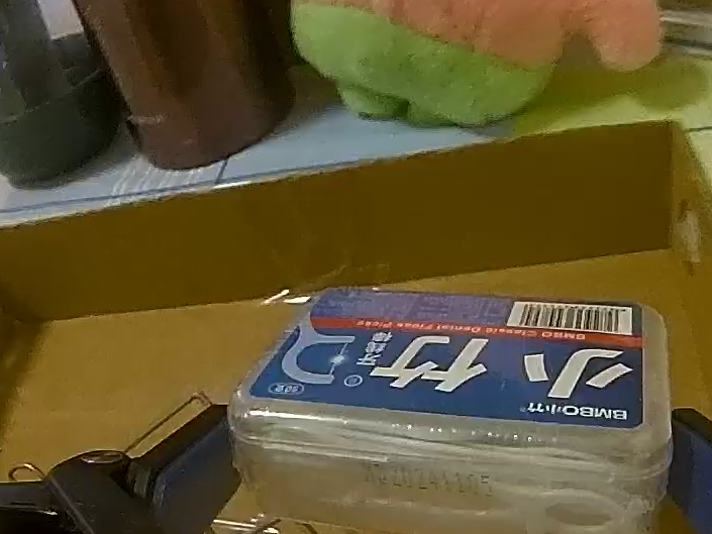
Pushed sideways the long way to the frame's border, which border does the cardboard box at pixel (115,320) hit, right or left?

right

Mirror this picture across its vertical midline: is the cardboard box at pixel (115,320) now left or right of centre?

right

